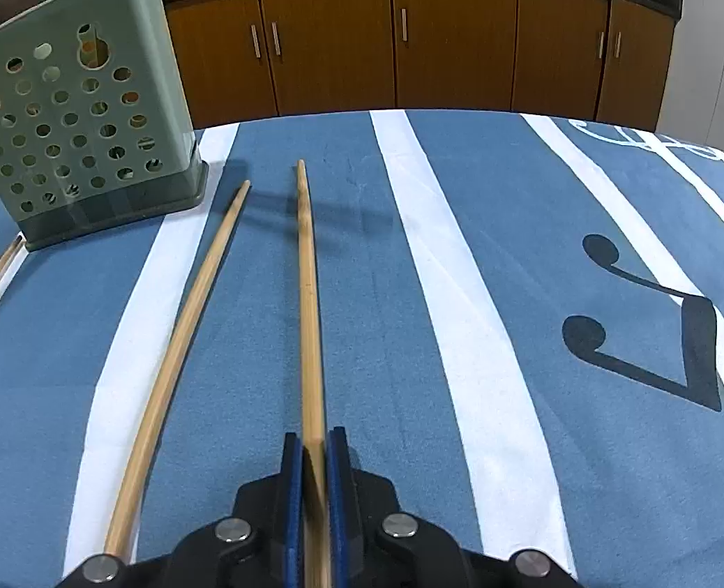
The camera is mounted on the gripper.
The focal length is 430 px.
estimated depth of the loose stick at <184, 347>:
156 millimetres
estimated depth of the green holder at <72, 131>:
182 millimetres
estimated depth of the table run brown cabinets at <456, 40>:
1194 millimetres
estimated depth of the spot at pixel <280, 314>:
172 millimetres
estimated depth of the spot at pixel <219, 17>:
1024 millimetres
estimated depth of the spot at pixel <69, 149>:
189 millimetres
depth reading for the spot at pixel <417, 94>:
1318 millimetres
